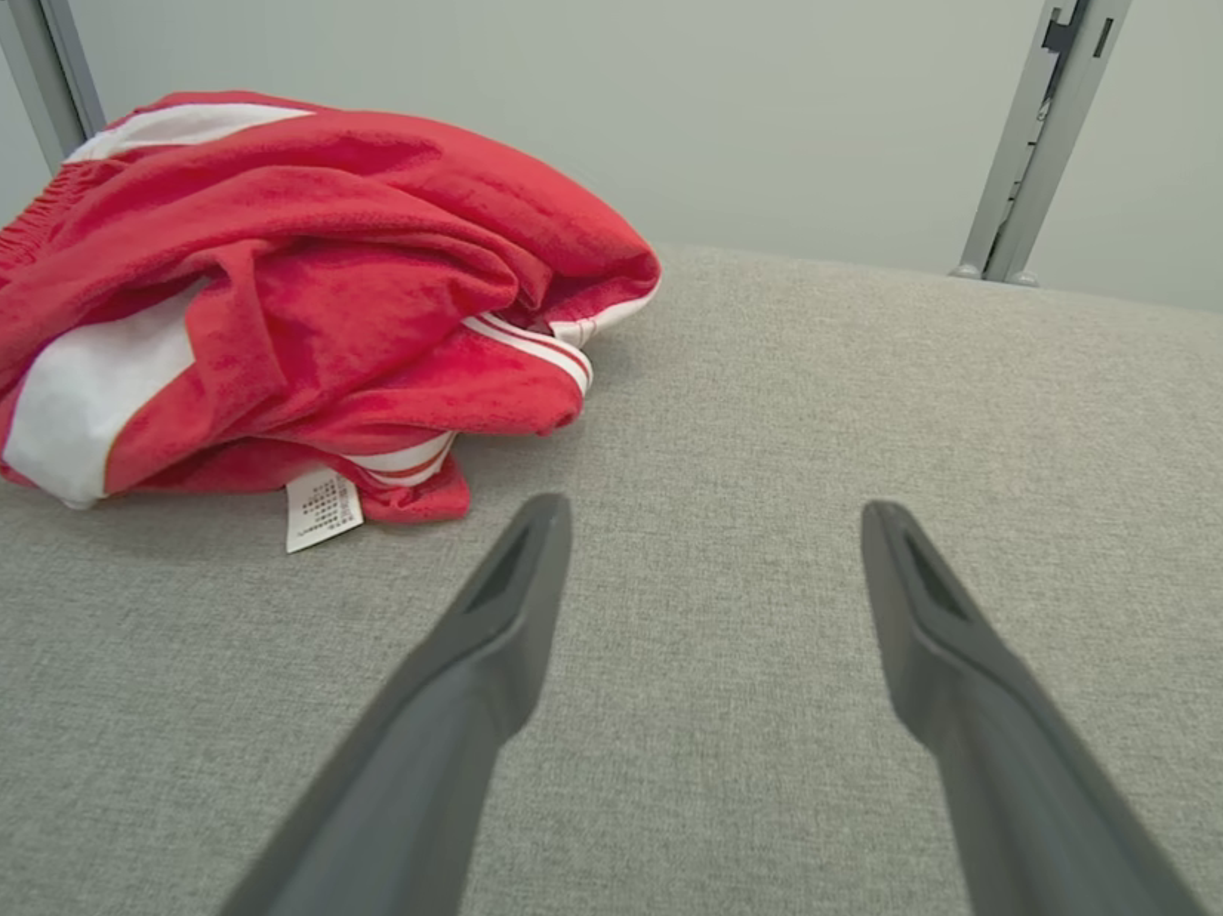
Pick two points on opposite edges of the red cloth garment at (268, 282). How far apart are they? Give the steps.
Real size ≈ 13.8 cm
Endpoints: (258, 490), (278, 99)
Size in pixels = √((278 - 258)² + (490 - 99)²) = 392 px
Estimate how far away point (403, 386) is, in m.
0.231
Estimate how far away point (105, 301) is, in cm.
20.2
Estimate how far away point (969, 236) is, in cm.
82.6
